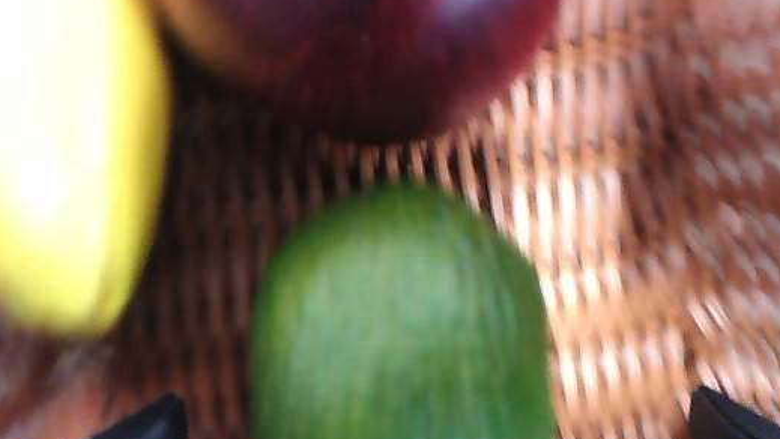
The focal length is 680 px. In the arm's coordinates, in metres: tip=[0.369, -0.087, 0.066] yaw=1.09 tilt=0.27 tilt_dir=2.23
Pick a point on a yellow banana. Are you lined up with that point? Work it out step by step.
Yellow banana: pixel (57, 68)
Going straight down, the gripper lands at: (446, 409)
Gap right in the picture: about -0.059 m
Gap up in the picture: about 0.058 m
Picture right, in the arm's axes = (cos(yaw), sin(yaw)) = (cos(1.09), sin(1.09)) = (0.462, 0.887)
Picture up, in the arm's axes = (-sin(yaw), cos(yaw)) = (-0.887, 0.462)
Move = gap right * picture right + gap up * picture up = -0.059 * (0.462, 0.887) + 0.058 * (-0.887, 0.462) = (-0.079, -0.026) m
New position = tip + move = (0.369, -0.087) + (-0.079, -0.026) = (0.290, -0.113) m
Distance to move = sqrt((-0.079)^2 + (-0.026)^2) = 0.083 m
Lined up (within 0.02 m)? 0.083 >= 0.02, so no
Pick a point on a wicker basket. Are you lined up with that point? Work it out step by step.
Wicker basket: pixel (695, 163)
Going straight down, the gripper lands at: (446, 409)
Gap right in the picture: about 0.056 m
Gap up in the picture: about 0.045 m
Picture right, in the arm's axes = (cos(yaw), sin(yaw)) = (cos(1.09), sin(1.09)) = (0.462, 0.887)
Picture up, in the arm's axes = (-sin(yaw), cos(yaw)) = (-0.887, 0.462)
Move = gap right * picture right + gap up * picture up = 0.056 * (0.462, 0.887) + 0.045 * (-0.887, 0.462) = (-0.014, 0.070) m
New position = tip + move = (0.369, -0.087) + (-0.014, 0.070) = (0.355, -0.017) m
Distance to move = sqrt((-0.014)^2 + 0.070^2) = 0.071 m
Lined up (within 0.02 m)? 0.071 >= 0.02, so no
